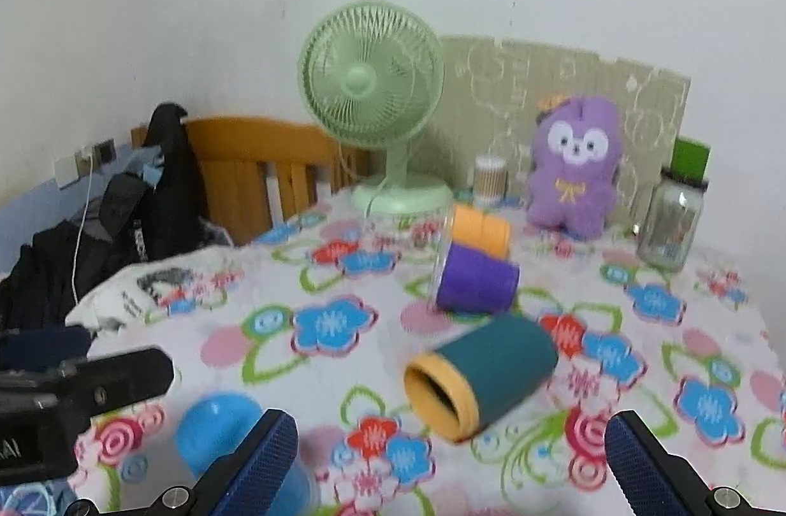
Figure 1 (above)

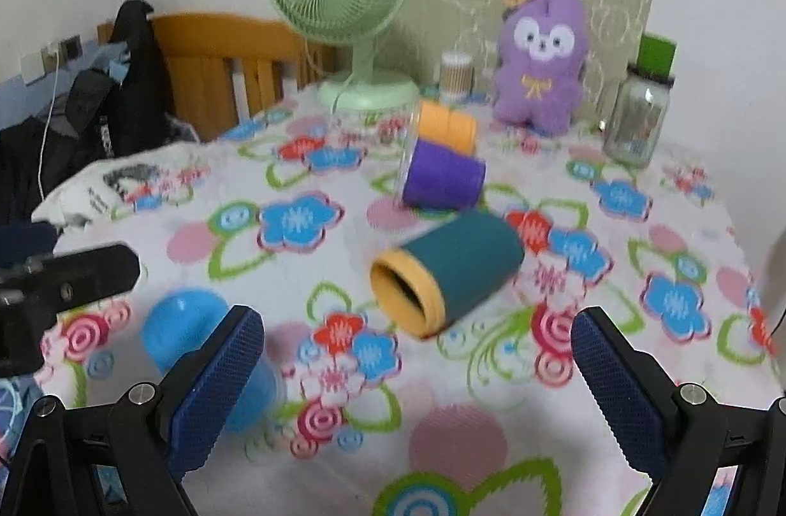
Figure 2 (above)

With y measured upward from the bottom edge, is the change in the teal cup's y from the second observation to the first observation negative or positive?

negative

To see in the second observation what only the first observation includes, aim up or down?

up

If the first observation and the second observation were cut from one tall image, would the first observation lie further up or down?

up

